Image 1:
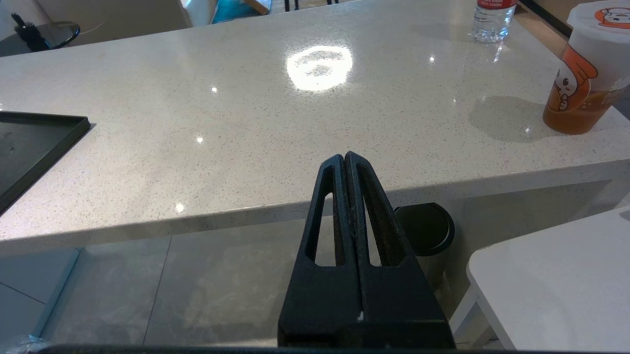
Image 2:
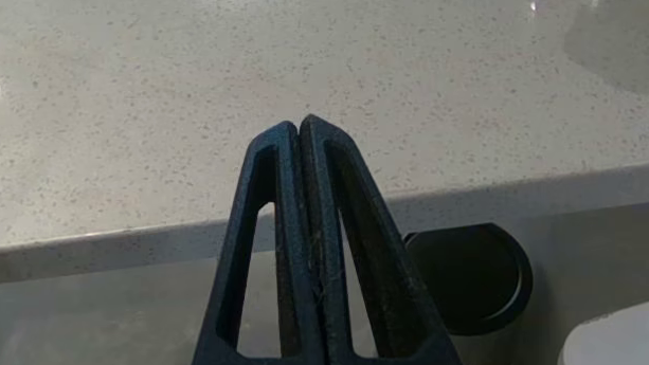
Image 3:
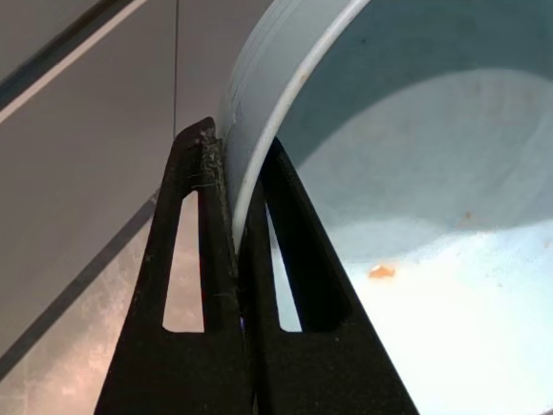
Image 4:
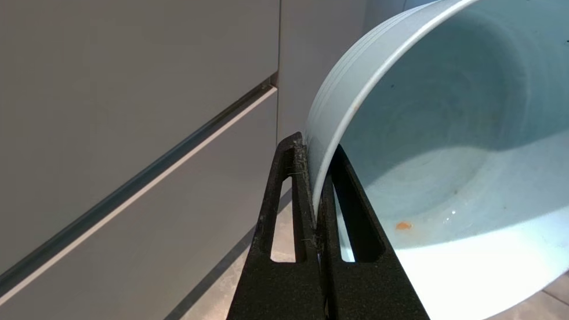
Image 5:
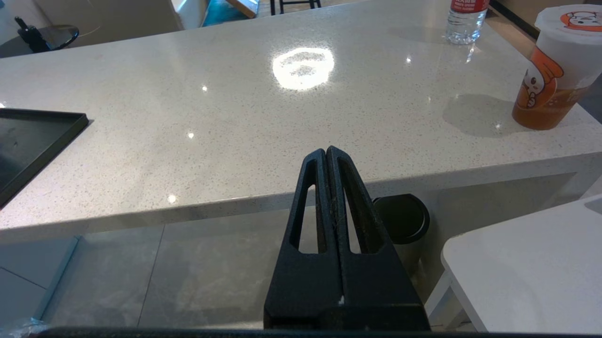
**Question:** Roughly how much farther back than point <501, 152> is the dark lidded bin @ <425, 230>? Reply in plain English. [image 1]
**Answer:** Roughly 49.8 cm.

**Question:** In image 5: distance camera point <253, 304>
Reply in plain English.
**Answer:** That's 108.1 cm.

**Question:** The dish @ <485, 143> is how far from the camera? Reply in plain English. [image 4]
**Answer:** I'd estimate 21.2 cm.

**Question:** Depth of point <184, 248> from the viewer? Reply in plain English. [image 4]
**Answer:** The camera is 57.3 cm from point <184, 248>.

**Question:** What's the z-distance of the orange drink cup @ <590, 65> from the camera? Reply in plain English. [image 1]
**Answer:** Looks like 36.3 cm.

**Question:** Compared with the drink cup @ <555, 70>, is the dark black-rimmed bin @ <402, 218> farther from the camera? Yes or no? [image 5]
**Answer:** yes

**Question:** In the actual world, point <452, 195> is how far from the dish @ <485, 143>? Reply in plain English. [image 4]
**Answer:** My estimate is 3.5 cm.

